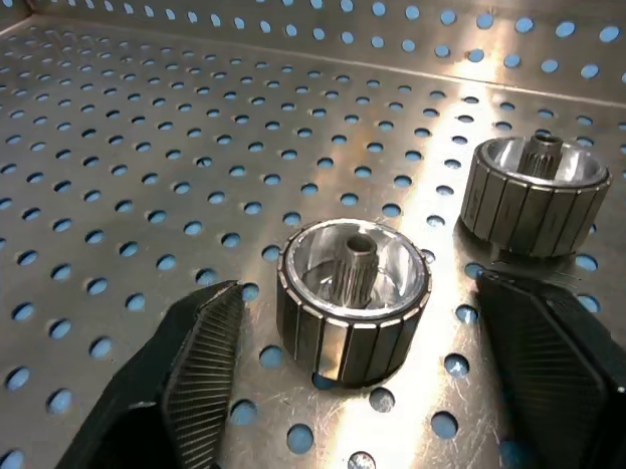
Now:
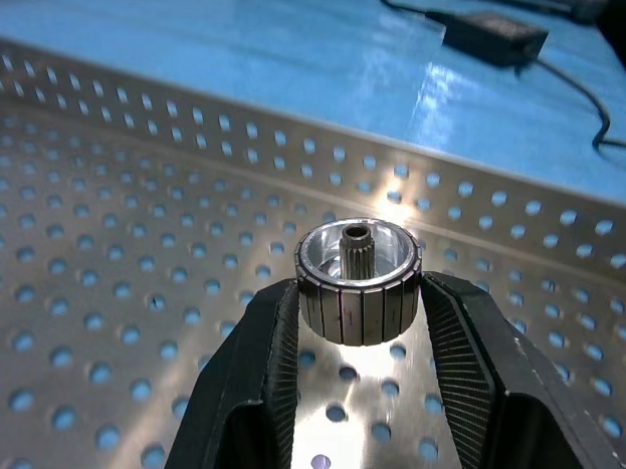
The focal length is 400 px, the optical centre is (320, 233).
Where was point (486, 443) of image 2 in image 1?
on the gripper
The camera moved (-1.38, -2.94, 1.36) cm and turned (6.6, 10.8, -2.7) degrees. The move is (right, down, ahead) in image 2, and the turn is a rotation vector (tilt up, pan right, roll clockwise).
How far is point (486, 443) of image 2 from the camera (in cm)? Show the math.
Match in image 1: it moves with the camera, so can't triangulate
Estimated depth ≈ 6.3 cm
